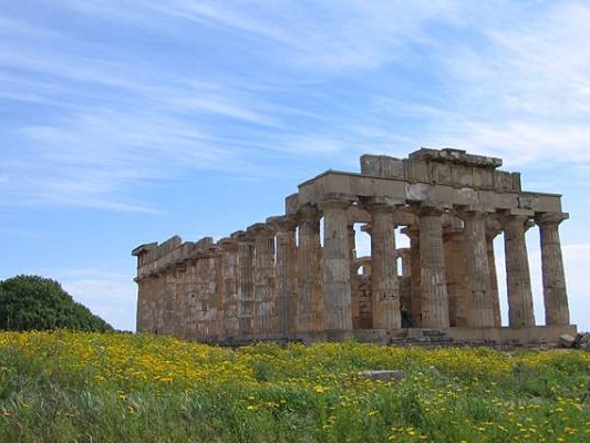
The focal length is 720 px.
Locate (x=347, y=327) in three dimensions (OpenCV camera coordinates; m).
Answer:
(2.00, 4.06, 27.55)

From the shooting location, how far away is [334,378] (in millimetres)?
13334

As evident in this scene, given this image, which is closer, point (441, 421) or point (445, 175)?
point (441, 421)

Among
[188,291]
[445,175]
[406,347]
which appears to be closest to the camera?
[406,347]

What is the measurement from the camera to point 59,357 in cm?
1175

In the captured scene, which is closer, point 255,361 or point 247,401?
point 247,401

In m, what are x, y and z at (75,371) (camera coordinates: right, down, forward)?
(-3.29, 2.25, 10.84)

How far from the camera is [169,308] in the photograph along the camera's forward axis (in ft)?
165

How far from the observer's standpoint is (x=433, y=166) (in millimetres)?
31274

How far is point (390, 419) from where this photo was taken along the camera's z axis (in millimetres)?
9849

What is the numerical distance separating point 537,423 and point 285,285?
75.6ft

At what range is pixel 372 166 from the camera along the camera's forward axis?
97.4 ft

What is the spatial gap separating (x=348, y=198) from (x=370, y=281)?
12.4 m

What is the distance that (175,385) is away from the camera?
1097cm

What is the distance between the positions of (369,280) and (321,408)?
30.5m

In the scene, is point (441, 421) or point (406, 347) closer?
point (441, 421)

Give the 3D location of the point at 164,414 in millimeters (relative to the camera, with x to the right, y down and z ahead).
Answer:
(-1622, 2400, 8954)

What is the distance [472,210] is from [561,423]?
22.0 m

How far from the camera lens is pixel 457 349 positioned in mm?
22630

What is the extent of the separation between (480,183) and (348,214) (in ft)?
21.4

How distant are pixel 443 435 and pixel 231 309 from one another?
30.5m

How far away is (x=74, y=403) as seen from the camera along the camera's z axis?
9104mm

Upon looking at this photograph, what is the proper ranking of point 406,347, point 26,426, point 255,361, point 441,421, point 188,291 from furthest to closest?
1. point 188,291
2. point 406,347
3. point 255,361
4. point 441,421
5. point 26,426
